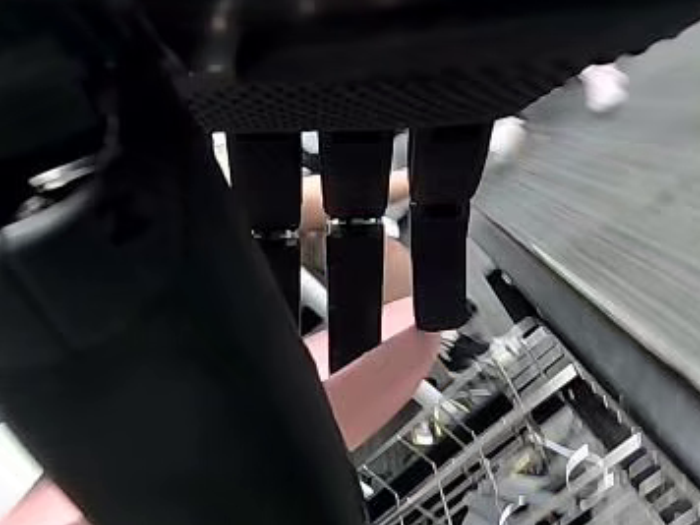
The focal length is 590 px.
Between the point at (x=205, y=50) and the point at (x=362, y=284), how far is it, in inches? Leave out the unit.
4.6
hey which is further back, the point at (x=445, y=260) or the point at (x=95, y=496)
point at (x=445, y=260)
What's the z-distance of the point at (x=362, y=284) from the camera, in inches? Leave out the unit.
6.6
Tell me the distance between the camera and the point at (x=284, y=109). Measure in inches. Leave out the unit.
3.2
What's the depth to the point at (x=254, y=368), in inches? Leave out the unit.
2.4
